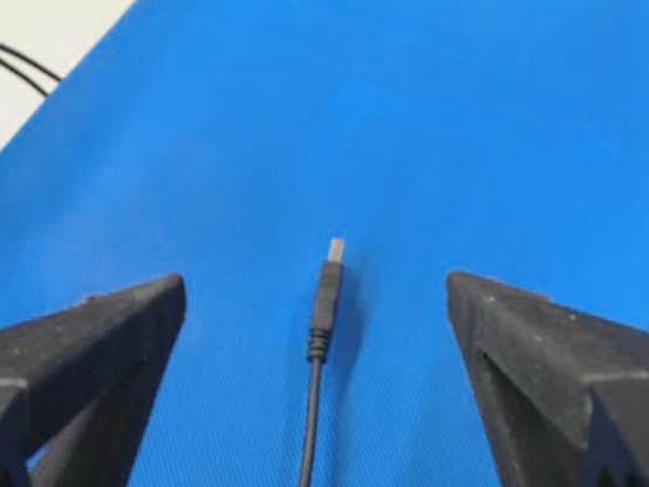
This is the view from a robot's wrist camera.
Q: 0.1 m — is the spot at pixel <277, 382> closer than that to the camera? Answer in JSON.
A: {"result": false}
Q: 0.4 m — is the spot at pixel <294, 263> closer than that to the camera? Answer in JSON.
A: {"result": true}
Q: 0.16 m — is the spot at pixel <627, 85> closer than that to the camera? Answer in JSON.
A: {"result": false}
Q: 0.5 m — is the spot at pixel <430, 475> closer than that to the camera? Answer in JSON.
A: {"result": true}
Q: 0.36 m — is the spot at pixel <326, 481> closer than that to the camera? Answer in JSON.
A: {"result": true}
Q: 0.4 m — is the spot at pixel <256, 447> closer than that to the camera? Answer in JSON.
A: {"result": true}
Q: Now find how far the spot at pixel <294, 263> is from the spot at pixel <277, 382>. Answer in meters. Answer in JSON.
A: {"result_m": 0.047}
